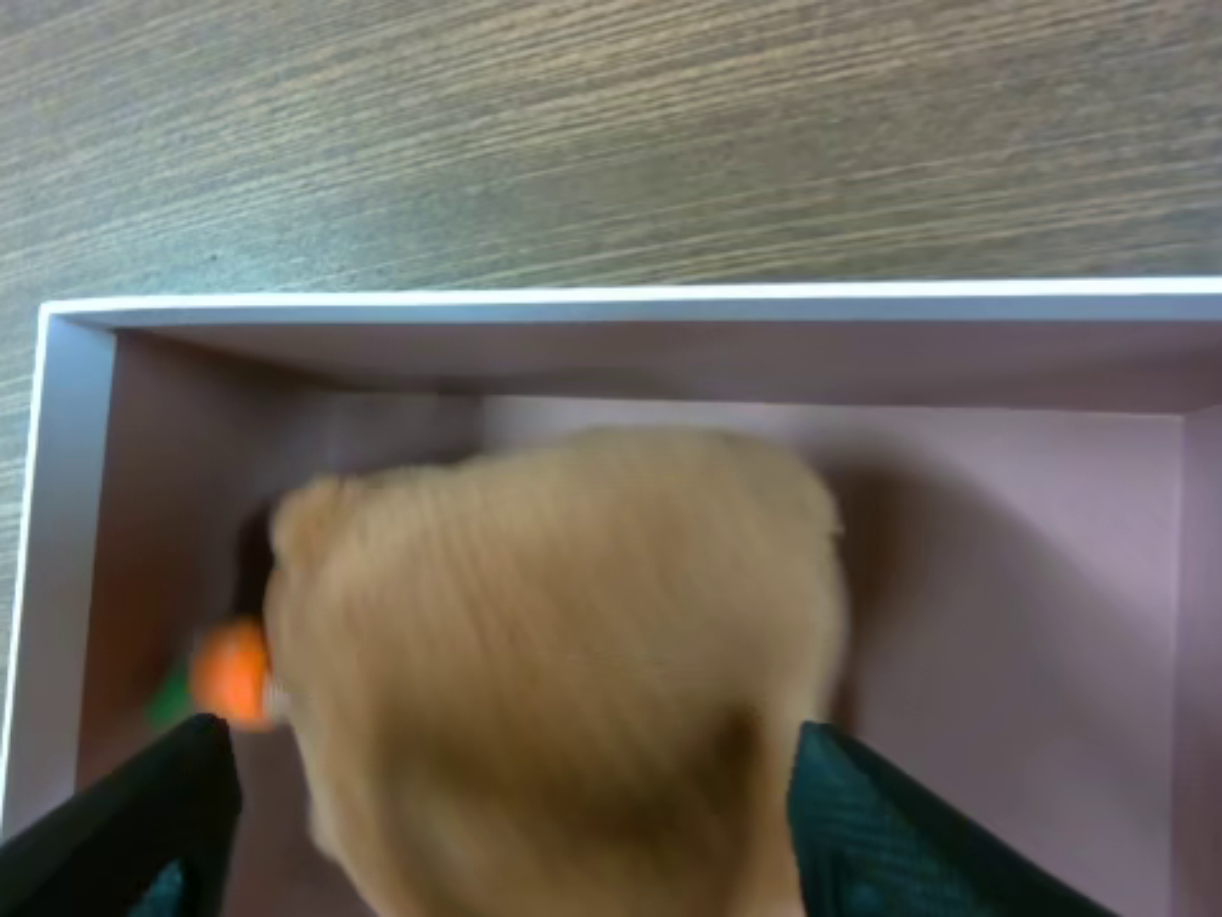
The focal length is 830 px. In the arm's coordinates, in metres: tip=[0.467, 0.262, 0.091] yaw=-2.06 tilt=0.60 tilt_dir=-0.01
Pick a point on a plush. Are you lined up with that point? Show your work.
Plush: pixel (556, 615)
Where the gripper would land, going straight down: (558, 718)
Error right in the image ≈ -0.001 m
Error up in the image ≈ 0.014 m
Image right, in the arm's axes = (cos(yaw), sin(yaw)) = (cos(-2.06), sin(-2.06)) = (-0.470, -0.883)
Image up, in the arm's axes = (-sin(yaw), cos(yaw)) = (0.883, -0.470)
Move = error right × image right + error up × image up = -0.001 × (-0.470, -0.883) + 0.014 × (0.883, -0.470) = (0.013, -0.006) m
Target = tip + move = (0.467, 0.262) + (0.013, -0.006) = (0.480, 0.256) m
Distance to move = √(0.013² + (-0.006)²) = 0.014 m
Lined up (within 0.02 m)? 0.014 < 0.02, so yes
